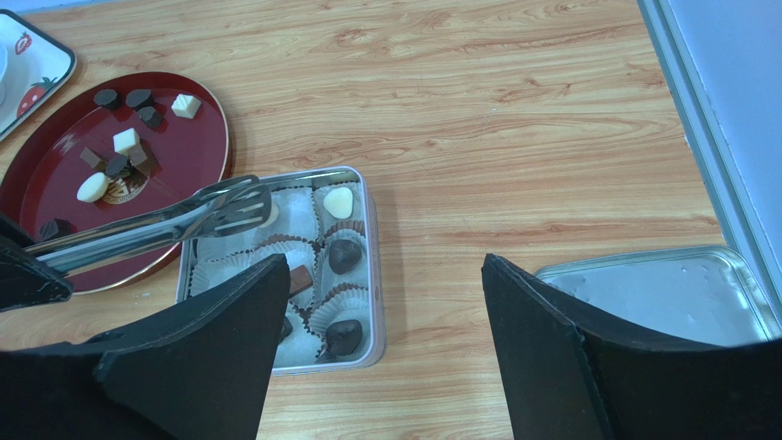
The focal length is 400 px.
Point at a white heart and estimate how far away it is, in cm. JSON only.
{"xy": [338, 202], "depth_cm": 40.3}
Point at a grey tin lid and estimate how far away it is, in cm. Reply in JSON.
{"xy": [670, 294], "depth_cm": 34.5}
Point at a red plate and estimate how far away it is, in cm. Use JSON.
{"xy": [184, 147], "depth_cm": 49.3}
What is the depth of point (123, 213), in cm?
46.8
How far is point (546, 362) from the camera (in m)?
0.089
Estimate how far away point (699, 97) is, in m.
0.462
